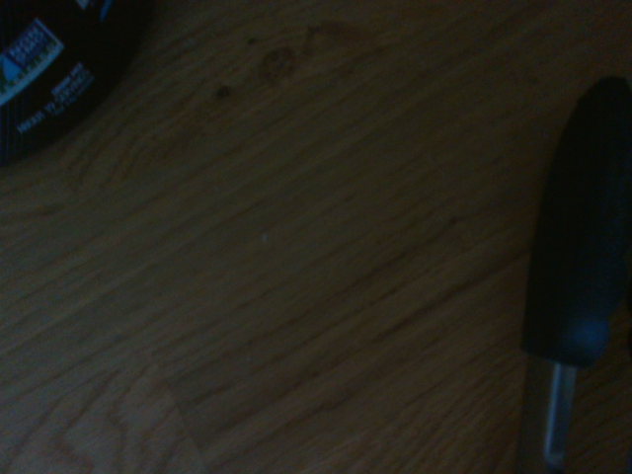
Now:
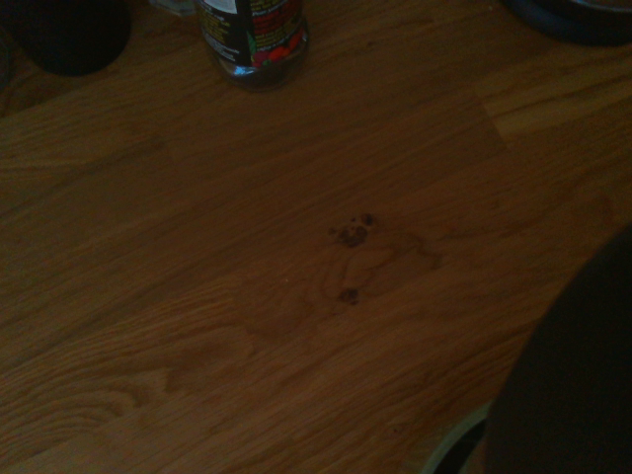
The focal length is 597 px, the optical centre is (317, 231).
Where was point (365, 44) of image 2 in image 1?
out of view
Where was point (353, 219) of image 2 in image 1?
out of view
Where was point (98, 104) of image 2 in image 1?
out of view
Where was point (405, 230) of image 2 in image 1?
out of view
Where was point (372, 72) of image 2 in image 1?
out of view
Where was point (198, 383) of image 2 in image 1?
out of view
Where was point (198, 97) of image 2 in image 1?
out of view
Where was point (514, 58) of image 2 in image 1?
out of view
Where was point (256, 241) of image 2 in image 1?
out of view
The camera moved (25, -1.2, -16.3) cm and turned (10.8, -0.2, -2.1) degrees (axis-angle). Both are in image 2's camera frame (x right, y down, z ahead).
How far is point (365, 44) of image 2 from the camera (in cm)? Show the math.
In image 1: out of view, so can't triangulate
Depth by eye ≈ 40.5 cm
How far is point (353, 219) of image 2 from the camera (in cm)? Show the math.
In image 1: out of view, so can't triangulate
Depth by eye ≈ 36.9 cm
